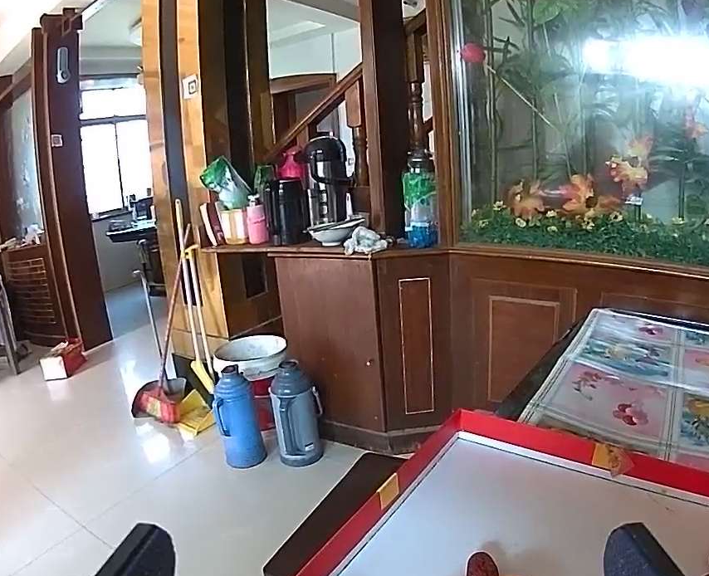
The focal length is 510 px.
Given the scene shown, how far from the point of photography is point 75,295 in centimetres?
311.6

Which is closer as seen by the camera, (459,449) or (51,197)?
(459,449)

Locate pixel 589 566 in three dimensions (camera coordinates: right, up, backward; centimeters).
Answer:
(14.8, -17.0, -26.0)

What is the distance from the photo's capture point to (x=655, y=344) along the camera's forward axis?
630 millimetres

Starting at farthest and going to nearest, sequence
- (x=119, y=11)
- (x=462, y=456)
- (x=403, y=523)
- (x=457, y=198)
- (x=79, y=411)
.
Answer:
1. (x=119, y=11)
2. (x=79, y=411)
3. (x=457, y=198)
4. (x=462, y=456)
5. (x=403, y=523)

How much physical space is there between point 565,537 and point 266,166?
197.3cm

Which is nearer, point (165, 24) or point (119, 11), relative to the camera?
point (165, 24)

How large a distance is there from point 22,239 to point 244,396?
3.083m

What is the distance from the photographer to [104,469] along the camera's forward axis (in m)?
1.724

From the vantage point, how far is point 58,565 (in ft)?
3.901

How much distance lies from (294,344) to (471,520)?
1.521m

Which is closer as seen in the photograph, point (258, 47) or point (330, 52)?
point (258, 47)

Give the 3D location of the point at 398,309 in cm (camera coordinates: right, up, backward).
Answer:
(13.6, -6.5, -159.7)

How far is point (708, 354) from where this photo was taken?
0.579 meters

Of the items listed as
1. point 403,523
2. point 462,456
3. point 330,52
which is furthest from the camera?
point 330,52

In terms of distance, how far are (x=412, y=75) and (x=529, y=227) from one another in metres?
0.690

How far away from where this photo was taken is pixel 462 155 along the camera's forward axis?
1533 millimetres

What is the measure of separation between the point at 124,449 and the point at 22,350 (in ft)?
6.680

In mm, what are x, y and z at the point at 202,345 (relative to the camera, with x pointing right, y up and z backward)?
(-648, -229, -2096)

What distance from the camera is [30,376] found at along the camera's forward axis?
2.821m

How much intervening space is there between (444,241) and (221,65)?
3.937ft

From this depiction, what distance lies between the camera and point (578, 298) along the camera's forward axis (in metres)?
1.360

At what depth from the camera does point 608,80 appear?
125.1cm
